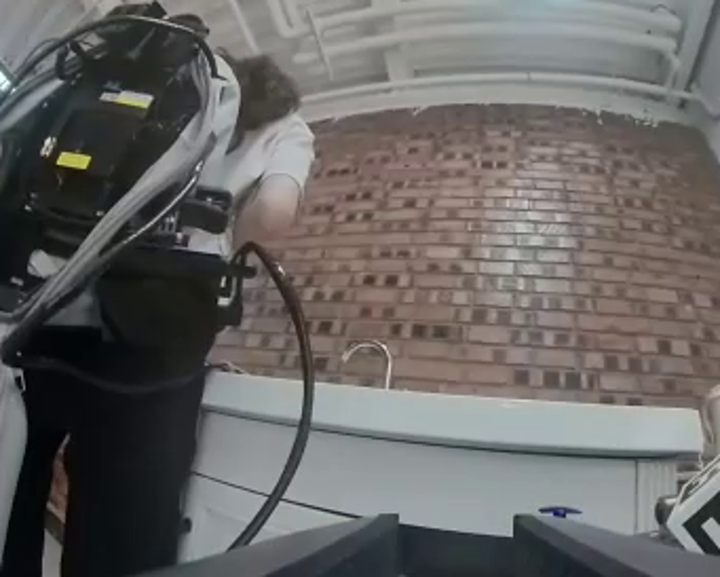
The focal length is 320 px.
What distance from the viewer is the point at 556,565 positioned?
4.7 centimetres

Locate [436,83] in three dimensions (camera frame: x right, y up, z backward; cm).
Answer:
(33.3, 108.2, -157.8)

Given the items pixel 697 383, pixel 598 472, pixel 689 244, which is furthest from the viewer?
pixel 689 244

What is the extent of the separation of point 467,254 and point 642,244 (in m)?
0.594

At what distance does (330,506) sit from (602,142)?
1.609 meters

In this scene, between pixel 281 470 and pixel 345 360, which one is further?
pixel 345 360

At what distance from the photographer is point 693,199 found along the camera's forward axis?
0.827 metres

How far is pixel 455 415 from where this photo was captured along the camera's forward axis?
0.293 m

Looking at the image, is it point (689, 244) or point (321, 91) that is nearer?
point (689, 244)

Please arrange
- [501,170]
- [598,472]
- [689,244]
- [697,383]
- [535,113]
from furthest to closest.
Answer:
[535,113]
[501,170]
[689,244]
[697,383]
[598,472]

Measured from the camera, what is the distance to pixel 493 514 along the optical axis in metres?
0.251

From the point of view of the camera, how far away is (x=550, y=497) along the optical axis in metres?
0.237

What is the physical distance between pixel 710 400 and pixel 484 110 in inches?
60.00

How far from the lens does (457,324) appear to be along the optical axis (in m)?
0.860

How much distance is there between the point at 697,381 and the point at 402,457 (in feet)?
2.804

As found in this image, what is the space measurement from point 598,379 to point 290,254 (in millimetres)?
1105

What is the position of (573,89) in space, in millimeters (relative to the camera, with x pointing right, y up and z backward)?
(1018, 1124, -1384)

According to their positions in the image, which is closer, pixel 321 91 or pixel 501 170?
pixel 501 170

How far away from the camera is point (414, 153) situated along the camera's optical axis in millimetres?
1370

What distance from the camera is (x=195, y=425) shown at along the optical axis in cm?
39.7

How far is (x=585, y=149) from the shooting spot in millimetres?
1119

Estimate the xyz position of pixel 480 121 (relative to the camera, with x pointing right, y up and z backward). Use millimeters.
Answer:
(509, 799, -1394)

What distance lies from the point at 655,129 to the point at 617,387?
1373 mm
